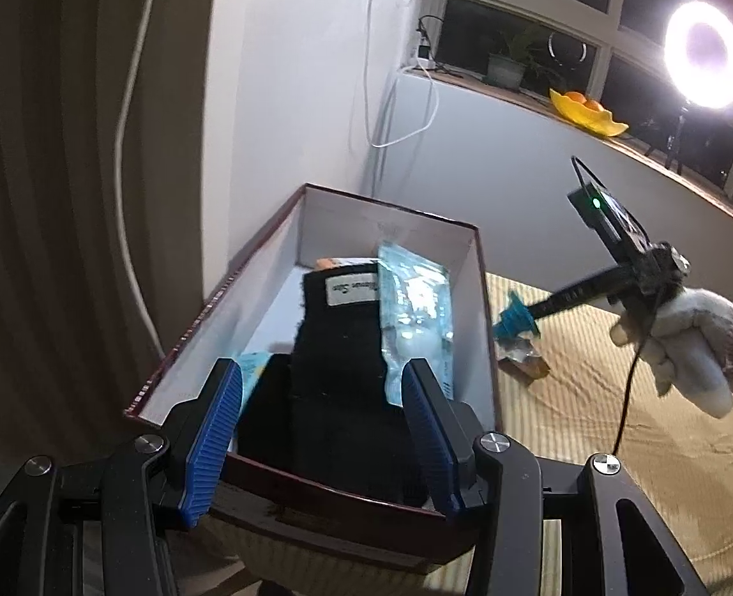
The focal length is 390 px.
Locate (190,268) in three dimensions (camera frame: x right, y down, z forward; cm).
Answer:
(-10.4, -1.6, 21.6)

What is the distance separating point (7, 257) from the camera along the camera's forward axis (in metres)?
0.170

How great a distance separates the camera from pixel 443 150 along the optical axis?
2.532ft

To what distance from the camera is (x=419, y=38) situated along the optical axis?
0.917m

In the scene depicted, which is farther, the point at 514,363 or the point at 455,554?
the point at 514,363

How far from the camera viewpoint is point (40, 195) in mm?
176

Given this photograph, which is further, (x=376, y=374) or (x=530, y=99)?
(x=530, y=99)

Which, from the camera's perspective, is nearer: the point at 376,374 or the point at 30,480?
the point at 30,480

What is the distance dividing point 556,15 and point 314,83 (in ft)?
4.435

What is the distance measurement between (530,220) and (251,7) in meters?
0.775

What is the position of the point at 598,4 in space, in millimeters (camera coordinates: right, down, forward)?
(932, -1059, 978)

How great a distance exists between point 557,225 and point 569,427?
600mm

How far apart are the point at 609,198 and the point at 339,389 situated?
28.9 cm

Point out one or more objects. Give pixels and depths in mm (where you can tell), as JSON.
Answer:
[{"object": "dark red box", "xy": [483, 301], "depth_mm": 290}, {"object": "clear blue packet", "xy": [413, 314]}, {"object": "yellow cloth", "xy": [649, 448]}, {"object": "ring light", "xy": [705, 55]}]

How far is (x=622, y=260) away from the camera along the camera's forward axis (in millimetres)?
276

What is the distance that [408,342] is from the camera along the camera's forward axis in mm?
270

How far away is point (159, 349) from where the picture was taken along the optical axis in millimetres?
206

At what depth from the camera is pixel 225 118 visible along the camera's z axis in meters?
0.181
